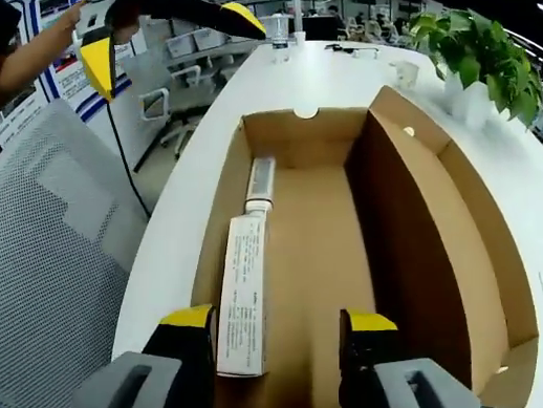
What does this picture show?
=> An open box with narrow white packages along its left side sits on a table in an office, with a gripper's yellow-tipped fingers at the bottom of the view and a leafy plant at the right.
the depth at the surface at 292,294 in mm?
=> 187 mm
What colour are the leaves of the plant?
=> Bright green
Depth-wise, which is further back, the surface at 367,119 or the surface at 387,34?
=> the surface at 387,34
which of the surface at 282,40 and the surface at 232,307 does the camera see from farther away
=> the surface at 282,40
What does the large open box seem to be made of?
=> It seems to be made of brown cardboard.
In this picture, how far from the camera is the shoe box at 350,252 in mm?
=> 206 mm
